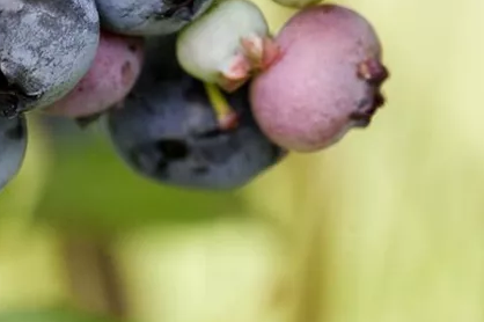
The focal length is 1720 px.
**For my lab report, what is the width of the unripe pink berry at (320, 79) in cm? Reply in plain English.**
It's about 1.2 cm across.

**how far away is the unripe pink berry at (320, 79) from the camera in this shot
I need it in cm. Reply in plain English.**
The depth is 13.6 cm.

